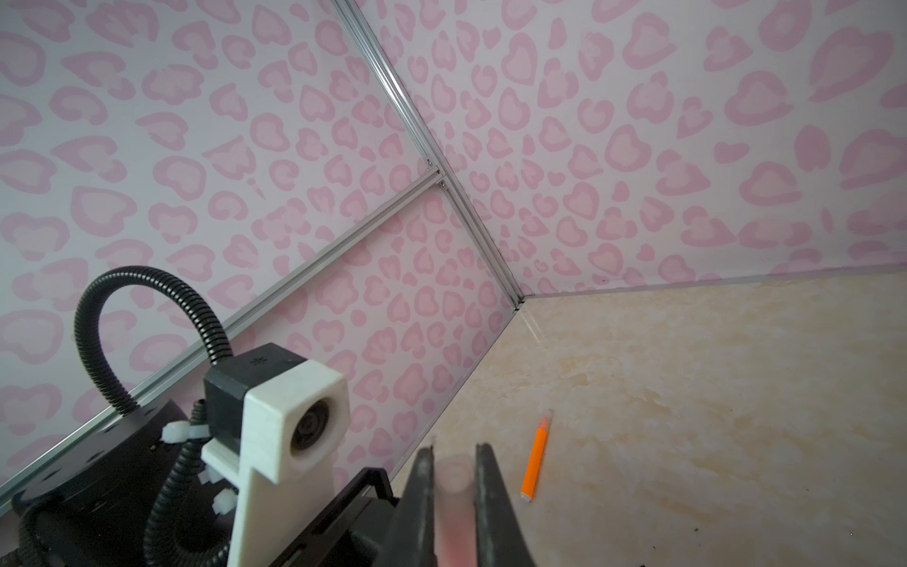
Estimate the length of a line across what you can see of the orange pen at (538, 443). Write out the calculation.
Physical size ≈ 13.1 cm
Endpoints: (525, 500), (546, 411)
Size in the image = √((546 − 525)² + (500 − 411)²) = 91 px
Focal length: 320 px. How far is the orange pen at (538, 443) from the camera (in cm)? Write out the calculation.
Depth = focal length × physical size ÷ size in the image = 320 × 13.1 ÷ 91 = 46.1 cm
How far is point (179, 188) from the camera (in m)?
0.543
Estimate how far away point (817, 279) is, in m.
0.427
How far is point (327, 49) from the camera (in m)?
0.695
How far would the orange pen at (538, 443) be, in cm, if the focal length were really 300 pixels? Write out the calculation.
Depth = focal length × physical size ÷ size in the image = 300 × 13.1 ÷ 91 = 43.2 cm
